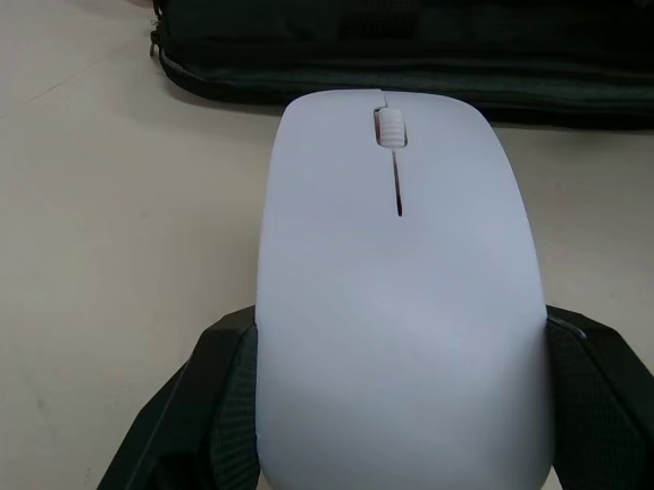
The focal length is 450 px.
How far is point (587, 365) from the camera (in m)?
0.071
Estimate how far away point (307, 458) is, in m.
0.075
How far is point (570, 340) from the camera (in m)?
0.076
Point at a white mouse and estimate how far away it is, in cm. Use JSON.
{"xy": [403, 396], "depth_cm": 7.5}
